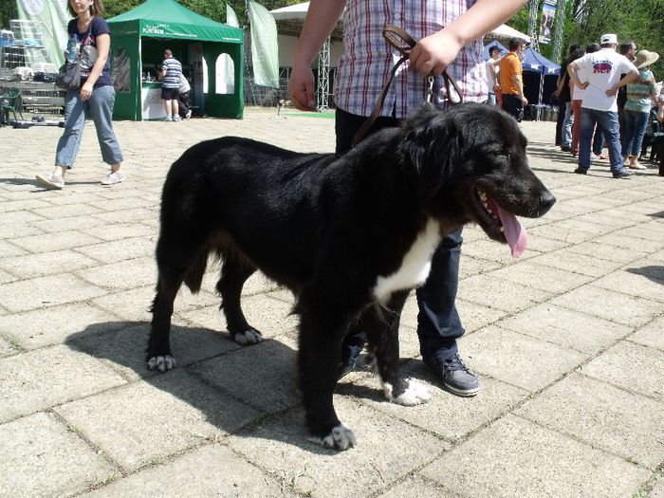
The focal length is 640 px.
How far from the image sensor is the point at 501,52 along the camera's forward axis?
1838cm

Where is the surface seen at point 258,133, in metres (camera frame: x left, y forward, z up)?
(1.76, 15.23, 2.76)

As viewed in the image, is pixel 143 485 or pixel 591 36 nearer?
pixel 143 485

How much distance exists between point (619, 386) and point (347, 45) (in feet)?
7.25

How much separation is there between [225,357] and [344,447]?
1.11m

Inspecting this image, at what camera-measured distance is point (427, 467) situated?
2.49 meters

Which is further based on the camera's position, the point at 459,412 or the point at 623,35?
the point at 623,35

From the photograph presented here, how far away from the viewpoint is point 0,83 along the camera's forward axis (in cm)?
1593

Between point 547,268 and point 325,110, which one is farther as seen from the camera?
point 325,110

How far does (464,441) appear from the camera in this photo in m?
2.70

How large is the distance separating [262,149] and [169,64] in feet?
50.8

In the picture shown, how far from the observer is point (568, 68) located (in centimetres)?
1149

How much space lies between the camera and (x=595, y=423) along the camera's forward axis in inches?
114

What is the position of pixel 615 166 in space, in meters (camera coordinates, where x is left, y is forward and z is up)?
(-4.83, 10.87, 1.41)

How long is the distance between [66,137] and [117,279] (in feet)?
11.9

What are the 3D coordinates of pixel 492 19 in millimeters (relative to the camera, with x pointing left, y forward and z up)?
(-675, 2676, 963)

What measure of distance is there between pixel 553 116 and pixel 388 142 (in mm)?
27607

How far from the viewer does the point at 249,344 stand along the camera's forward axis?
3.63 m

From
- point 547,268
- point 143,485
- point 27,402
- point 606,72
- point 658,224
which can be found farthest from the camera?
point 606,72

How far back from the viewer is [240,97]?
19.1m

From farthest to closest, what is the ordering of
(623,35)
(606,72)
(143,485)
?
1. (623,35)
2. (606,72)
3. (143,485)

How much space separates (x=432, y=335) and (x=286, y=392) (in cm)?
79

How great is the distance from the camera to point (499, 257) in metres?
5.60
